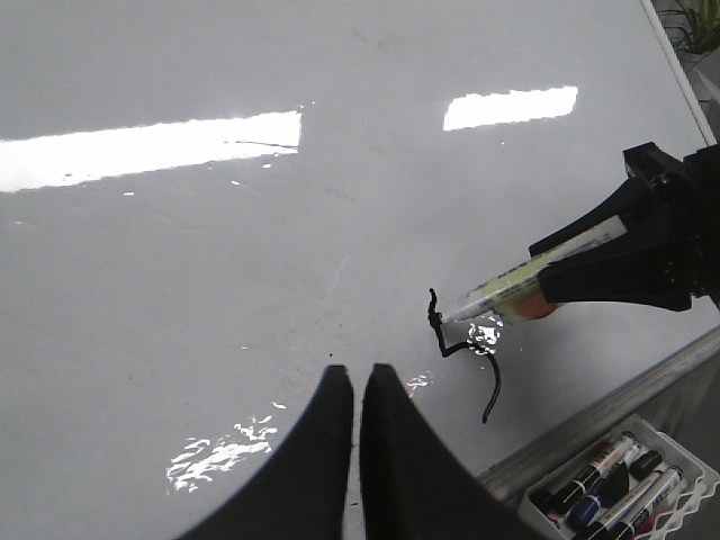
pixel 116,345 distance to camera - 24.2 cm
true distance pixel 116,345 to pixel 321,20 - 23.4 cm
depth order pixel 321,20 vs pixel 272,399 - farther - Pixel 321,20
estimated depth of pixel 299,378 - 28.0 cm
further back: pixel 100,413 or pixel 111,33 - Pixel 111,33
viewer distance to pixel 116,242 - 25.4 cm
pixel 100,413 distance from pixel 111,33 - 18.4 cm
